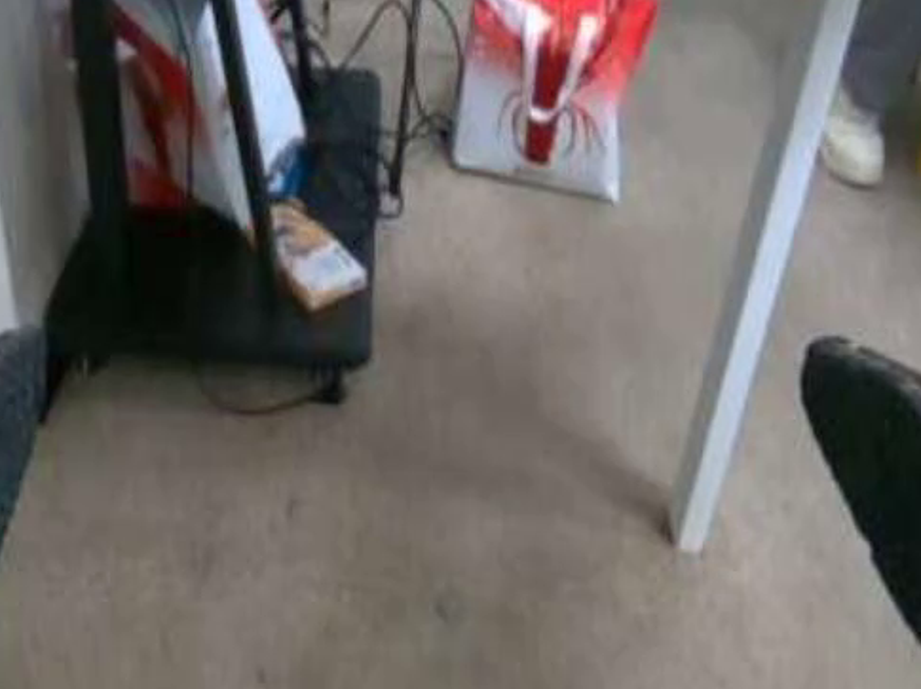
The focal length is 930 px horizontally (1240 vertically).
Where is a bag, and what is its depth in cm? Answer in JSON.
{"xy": [563, 6], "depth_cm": 148.3}
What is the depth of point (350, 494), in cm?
110.6
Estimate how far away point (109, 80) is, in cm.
108.9
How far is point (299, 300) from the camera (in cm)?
122.4
